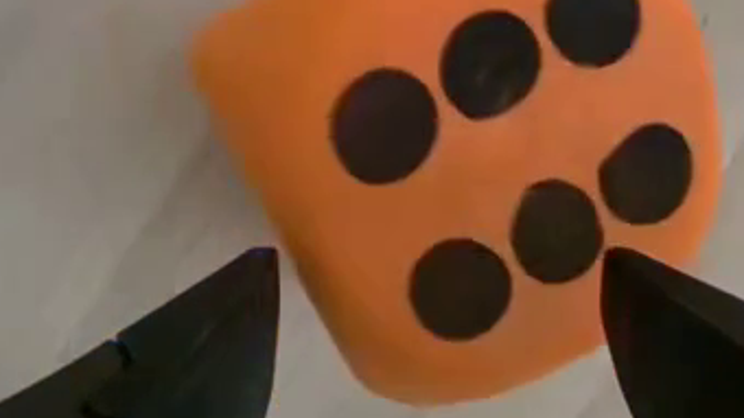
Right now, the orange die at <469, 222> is 0.9 centimetres from the gripper tips.
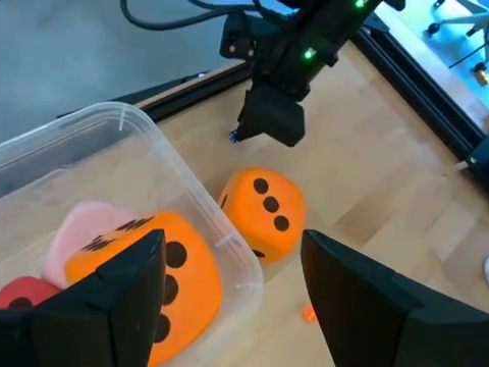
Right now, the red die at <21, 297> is 20.7 centimetres from the gripper tips.
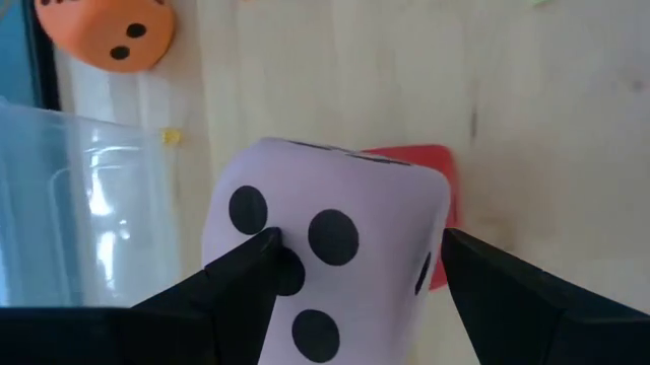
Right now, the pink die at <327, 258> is 1.3 centimetres from the gripper tips.
